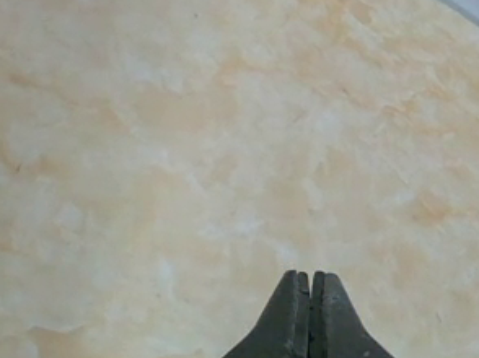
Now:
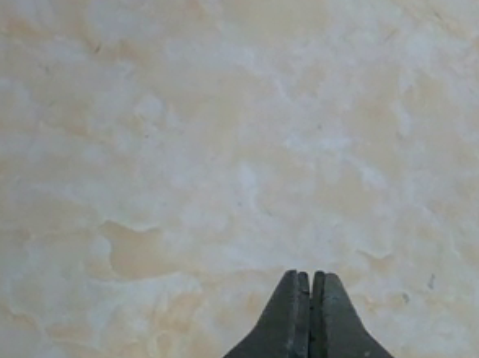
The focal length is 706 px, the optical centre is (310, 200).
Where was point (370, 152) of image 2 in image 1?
[283, 230]
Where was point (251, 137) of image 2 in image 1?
[167, 231]
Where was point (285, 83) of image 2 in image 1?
[199, 176]
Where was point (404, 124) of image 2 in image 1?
[316, 199]
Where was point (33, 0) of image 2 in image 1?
out of view
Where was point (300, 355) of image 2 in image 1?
on the gripper
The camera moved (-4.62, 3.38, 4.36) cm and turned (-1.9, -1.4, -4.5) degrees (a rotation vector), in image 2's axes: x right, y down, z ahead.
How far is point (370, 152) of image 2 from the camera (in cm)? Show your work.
Same point in image 1: (283, 230)
Lens distortion: small
Corrected for the turn = (283, 230) rotated by (1.9, 1.4, 4.5) degrees = (299, 205)
Parallax in x = 299 − 370 = -71 px
Pixels from centre = 299 − 310 = -11 px
Depth = (focal length × move right − pixels from centre × move ahead) ÷ parallax = (706 × (-4.62) − (-11) × 4.36) ÷ (-71) = (-3261.72 − (-47.96)) ÷ (-71) = -3213.76 ÷ (-71) = 45.3 cm
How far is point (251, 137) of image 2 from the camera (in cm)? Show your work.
Same point in image 1: (167, 231)
Lens distortion: small
Corrected for the turn = (167, 231) rotated by (1.9, 1.4, 4.5) degrees = (184, 197)
Parallax in x = 184 − 251 = -67 px
Pixels from centre = 184 − 310 = -126 px
Depth = (focal length × move right − pixels from centre × move ahead) ÷ parallax = (706 × (-4.62) − (-126) × 4.36) ÷ (-67) = (-3261.72 − (-549.36)) ÷ (-67) = -2712.36 ÷ (-67) = 40.5 cm
